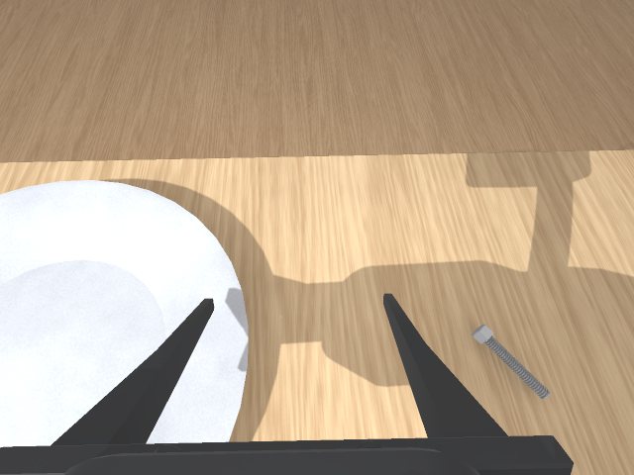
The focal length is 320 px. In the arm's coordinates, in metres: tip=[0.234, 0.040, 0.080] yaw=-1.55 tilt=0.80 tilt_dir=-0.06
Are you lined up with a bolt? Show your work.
Bolt: at (510, 360)
Spot straight below the gripper: (298, 316)
Error right in the image ≈ 0.095 m
Error up in the image ≈ -0.022 m
Image right, in the arm's axes = (cos(yaw), sin(yaw)) = (cos(-1.55), sin(-1.55)) = (0.021, -1.000)
Image up, in the arm's axes = (-sin(yaw), cos(yaw)) = (1.000, 0.021)
Move = error right · image right + error up · image up = 0.095 · (0.021, -1.000) + (-0.022) · (1.000, 0.021) = (-0.020, -0.095) m
Target = tip + move = (0.234, 0.040) + (-0.020, -0.095) = (0.214, -0.055) m
Distance to move = √((-0.020)² + (-0.095)²) = 0.097 m
Lined up (within 0.02 m)? 0.097 ≥ 0.02, so no
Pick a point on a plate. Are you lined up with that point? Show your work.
Plate: at (111, 310)
Spot straight below the gripper: (298, 316)
Error right in the image ≈ -0.085 m
Error up in the image ≈ 0.003 m
Image right, in the arm's axes = (cos(yaw), sin(yaw)) = (cos(-1.55), sin(-1.55)) = (0.021, -1.000)
Image up, in the arm's axes = (-sin(yaw), cos(yaw)) = (1.000, 0.021)
Move = error right · image right + error up · image up = -0.085 · (0.021, -1.000) + 0.003 · (1.000, 0.021) = (0.001, 0.085) m
Target = tip + move = (0.234, 0.040) + (0.001, 0.085) = (0.235, 0.125) m
Distance to move = √(0.001² + 0.085²) = 0.085 m
Lined up (within 0.02 m)? 0.085 ≥ 0.02, so no
